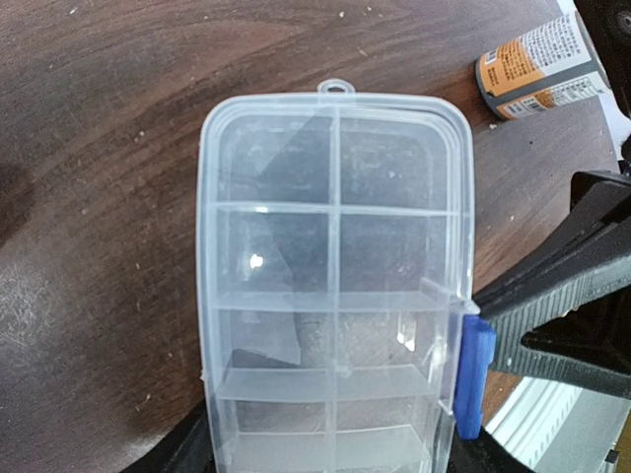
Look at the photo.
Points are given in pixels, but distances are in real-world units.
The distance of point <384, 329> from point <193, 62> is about 121 mm.
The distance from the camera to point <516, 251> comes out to 205 mm.
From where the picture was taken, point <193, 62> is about 113 mm away.
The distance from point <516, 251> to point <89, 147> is 247 mm.
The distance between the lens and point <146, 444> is 102 mm.
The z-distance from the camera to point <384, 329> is 74 mm.
